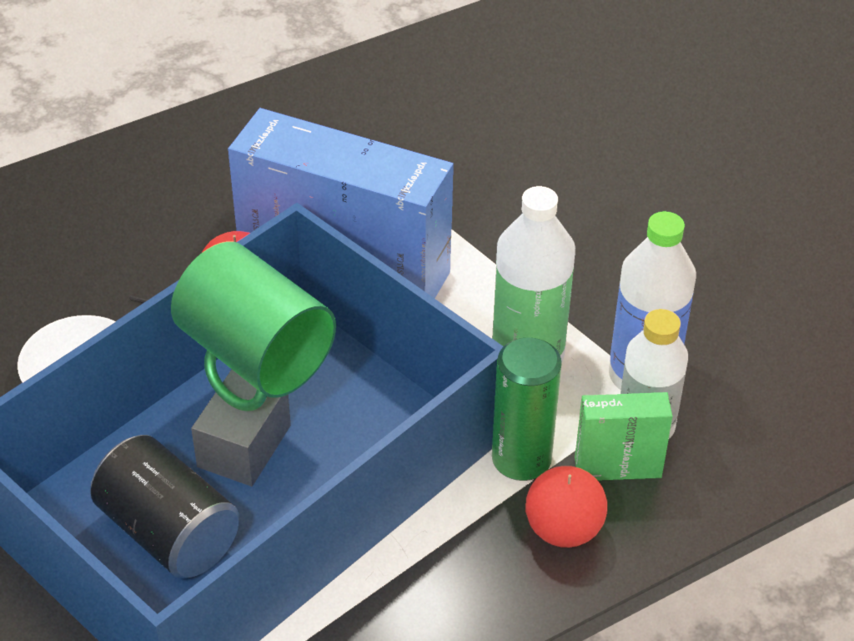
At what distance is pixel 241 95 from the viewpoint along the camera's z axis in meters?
1.802

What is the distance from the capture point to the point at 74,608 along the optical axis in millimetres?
1324

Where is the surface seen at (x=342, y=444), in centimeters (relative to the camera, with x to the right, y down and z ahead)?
(-7.5, 11.0, 146.2)

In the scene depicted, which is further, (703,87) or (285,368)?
(703,87)

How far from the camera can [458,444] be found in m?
1.407

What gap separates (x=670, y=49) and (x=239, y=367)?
2.457 feet

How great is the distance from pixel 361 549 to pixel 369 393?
178 mm

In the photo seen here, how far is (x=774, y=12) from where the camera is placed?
1914 mm

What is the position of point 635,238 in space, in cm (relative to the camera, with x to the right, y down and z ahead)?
(20.9, -8.2, 165.2)

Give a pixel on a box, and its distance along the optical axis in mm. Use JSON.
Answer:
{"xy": [623, 435], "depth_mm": 1397}

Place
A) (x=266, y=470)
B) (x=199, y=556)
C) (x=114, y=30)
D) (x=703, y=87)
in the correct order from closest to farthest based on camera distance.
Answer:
1. (x=199, y=556)
2. (x=266, y=470)
3. (x=703, y=87)
4. (x=114, y=30)

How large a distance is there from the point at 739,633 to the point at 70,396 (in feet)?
4.046

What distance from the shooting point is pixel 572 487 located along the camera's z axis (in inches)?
53.41

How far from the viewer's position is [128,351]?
1425 mm

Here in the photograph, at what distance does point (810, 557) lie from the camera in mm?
2401

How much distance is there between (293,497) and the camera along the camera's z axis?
1.421 m

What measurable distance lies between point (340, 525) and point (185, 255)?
16.40 inches

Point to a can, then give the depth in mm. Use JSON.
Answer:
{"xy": [525, 408], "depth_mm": 1364}
